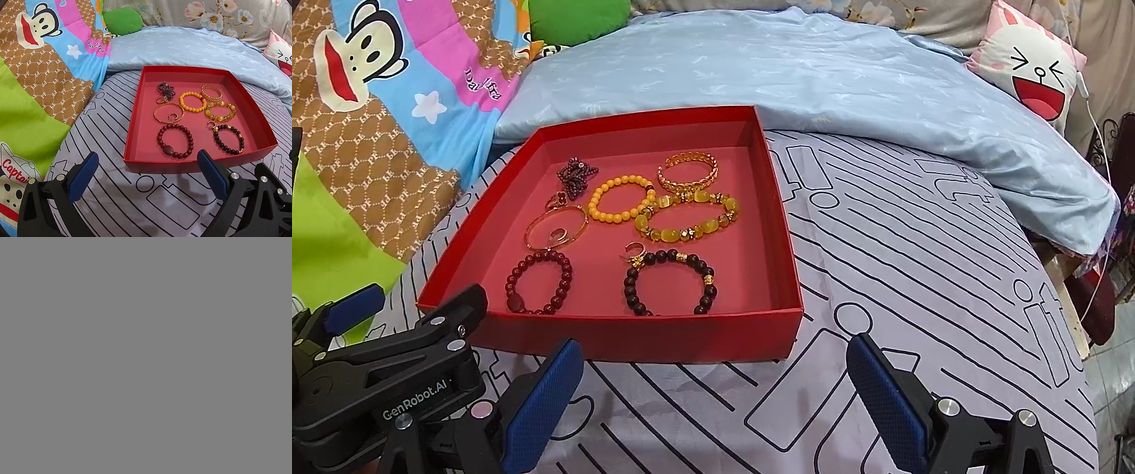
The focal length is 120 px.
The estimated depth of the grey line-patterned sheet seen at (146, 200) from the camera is 13.4 centimeters.
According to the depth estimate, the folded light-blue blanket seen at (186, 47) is 42.6 centimeters from the camera.
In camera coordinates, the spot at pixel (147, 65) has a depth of 33.5 centimeters.
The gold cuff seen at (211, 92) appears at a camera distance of 26.8 centimeters.
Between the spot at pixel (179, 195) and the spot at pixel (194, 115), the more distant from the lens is the spot at pixel (194, 115).
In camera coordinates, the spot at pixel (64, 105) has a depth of 26.0 centimeters.
